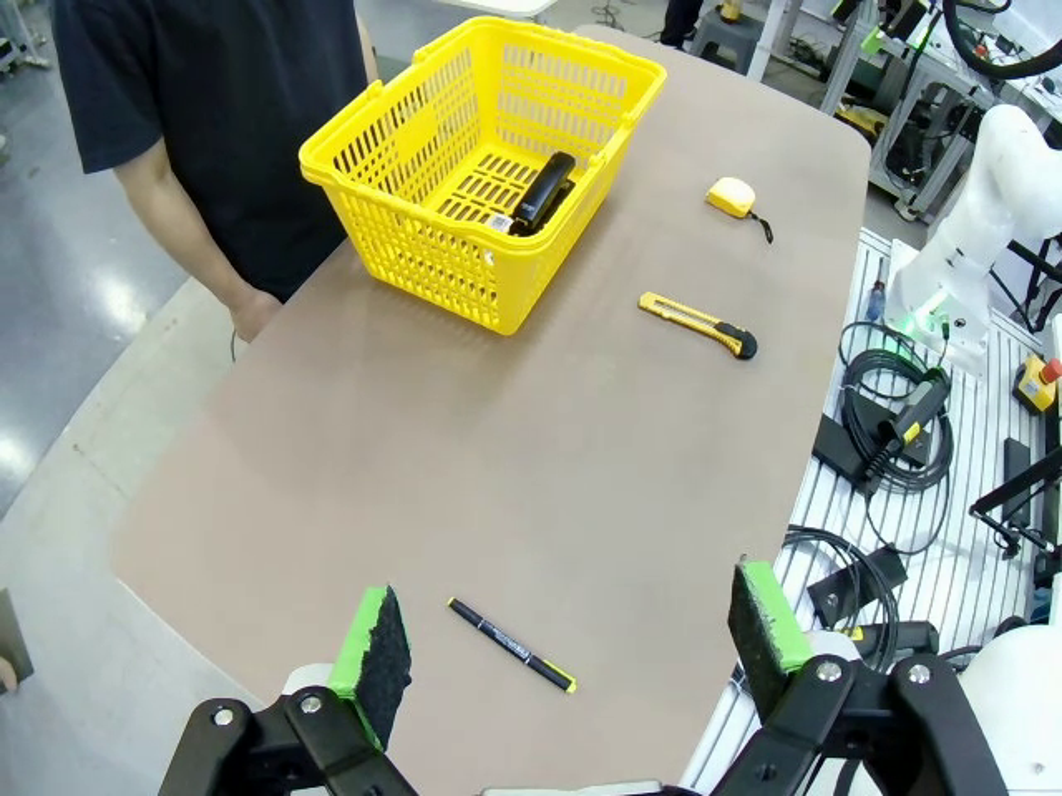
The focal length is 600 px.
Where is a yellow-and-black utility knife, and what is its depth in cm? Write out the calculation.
Location: (724, 332)
Opposite edges: (644, 294), (756, 351)
Span in pixels = √((756 - 644)² + (351 - 294)²) = 126 px
Real span ≈ 14.4 cm
Distance = focal length × real span / span in pixels = 600 × 14.4 / 126 = 68.6 cm
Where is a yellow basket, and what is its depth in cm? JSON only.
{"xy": [437, 150], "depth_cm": 68.4}
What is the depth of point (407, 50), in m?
2.294
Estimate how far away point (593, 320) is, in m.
0.659
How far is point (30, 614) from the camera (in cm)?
120.1
